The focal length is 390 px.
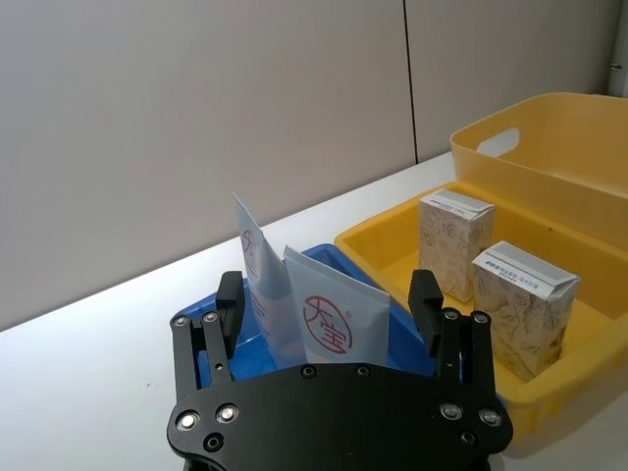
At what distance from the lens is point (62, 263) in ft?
1.563

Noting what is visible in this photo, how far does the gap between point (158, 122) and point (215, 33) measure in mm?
126

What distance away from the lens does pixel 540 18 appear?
2.107 ft

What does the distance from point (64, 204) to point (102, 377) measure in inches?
8.06

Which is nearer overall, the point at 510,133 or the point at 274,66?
the point at 274,66

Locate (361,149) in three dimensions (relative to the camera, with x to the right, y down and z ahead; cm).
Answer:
(8.1, -14.4, 64.1)

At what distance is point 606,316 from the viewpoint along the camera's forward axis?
13.58 inches

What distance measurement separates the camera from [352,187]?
0.670 meters

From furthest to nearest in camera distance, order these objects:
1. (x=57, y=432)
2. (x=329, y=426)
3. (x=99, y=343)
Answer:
(x=99, y=343), (x=57, y=432), (x=329, y=426)

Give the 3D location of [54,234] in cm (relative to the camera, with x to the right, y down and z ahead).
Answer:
(-31.0, -0.3, 45.8)

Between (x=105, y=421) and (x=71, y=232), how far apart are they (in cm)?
23.1

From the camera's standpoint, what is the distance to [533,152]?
1.736 feet

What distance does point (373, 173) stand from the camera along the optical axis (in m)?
0.679

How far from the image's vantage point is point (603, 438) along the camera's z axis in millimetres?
280

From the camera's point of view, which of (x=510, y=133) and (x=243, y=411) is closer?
(x=243, y=411)

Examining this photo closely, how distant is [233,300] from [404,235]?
337 mm

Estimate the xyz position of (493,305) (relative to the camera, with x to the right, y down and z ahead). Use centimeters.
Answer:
(14.1, 5.4, 30.0)

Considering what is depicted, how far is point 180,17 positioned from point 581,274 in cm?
49.4

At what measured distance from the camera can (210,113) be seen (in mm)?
492

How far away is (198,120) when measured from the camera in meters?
0.489

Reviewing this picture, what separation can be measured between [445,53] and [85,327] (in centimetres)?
65.1

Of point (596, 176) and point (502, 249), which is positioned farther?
point (596, 176)

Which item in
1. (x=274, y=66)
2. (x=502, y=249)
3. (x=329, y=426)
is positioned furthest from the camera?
(x=274, y=66)
